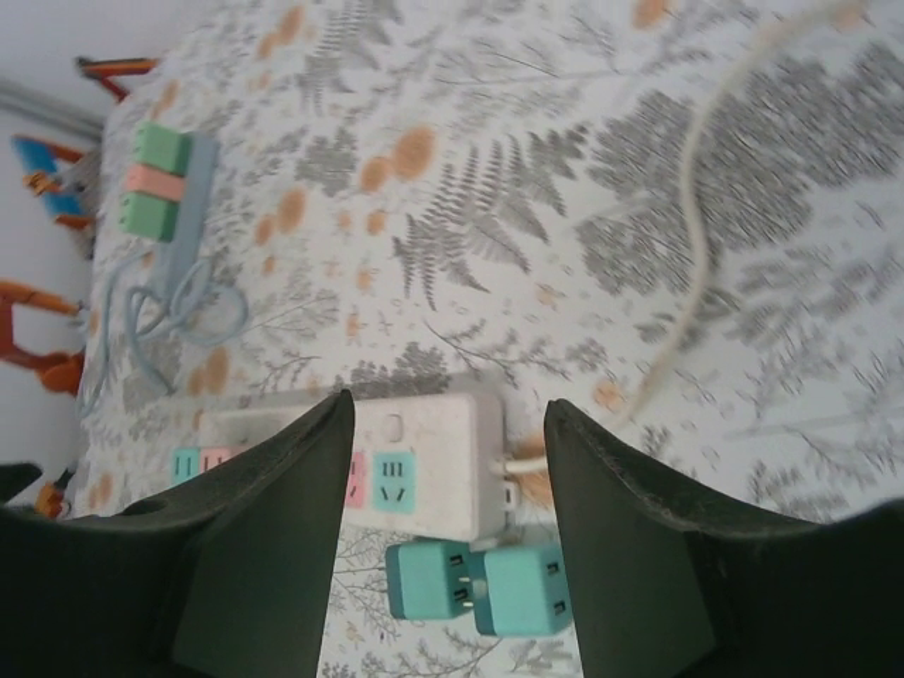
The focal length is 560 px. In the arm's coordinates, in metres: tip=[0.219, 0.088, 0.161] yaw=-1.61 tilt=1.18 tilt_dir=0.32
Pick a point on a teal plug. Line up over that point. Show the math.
Teal plug: at (428, 579)
Going straight down, the gripper lands at: (657, 423)
Gap right in the image ≈ -0.121 m
Gap up in the image ≈ -0.085 m
Image right, in the arm's axes = (cos(yaw), sin(yaw)) = (cos(-1.61), sin(-1.61)) = (-0.039, -0.999)
Image up, in the arm's axes = (-sin(yaw), cos(yaw)) = (0.999, -0.039)
Move = gap right × image right + gap up × image up = -0.121 × (-0.039, -0.999) + (-0.085) × (0.999, -0.039) = (-0.080, 0.124) m
Goal = tip + move = (0.219, 0.088) + (-0.080, 0.124) = (0.139, 0.212) m
Distance to move = √((-0.080)² + 0.124²) = 0.148 m
Lined up to begin with (within 0.02 m)? 0.148 ≥ 0.02, so no
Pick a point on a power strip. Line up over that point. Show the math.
Power strip: at (428, 451)
Going straight down, the gripper lands at: (657, 423)
Gap right in the image ≈ -0.118 m
Gap up in the image ≈ -0.015 m
Image right, in the arm's axes = (cos(yaw), sin(yaw)) = (cos(-1.61), sin(-1.61)) = (-0.039, -0.999)
Image up, in the arm's axes = (-sin(yaw), cos(yaw)) = (0.999, -0.039)
Move = gap right × image right + gap up × image up = -0.118 × (-0.039, -0.999) + (-0.015) × (0.999, -0.039) = (-0.010, 0.118) m
Goal = tip + move = (0.219, 0.088) + (-0.010, 0.118) = (0.209, 0.206) m
Distance to move = √((-0.010)² + 0.118²) = 0.118 m
Lined up to begin with (within 0.02 m)? 0.118 ≥ 0.02, so no
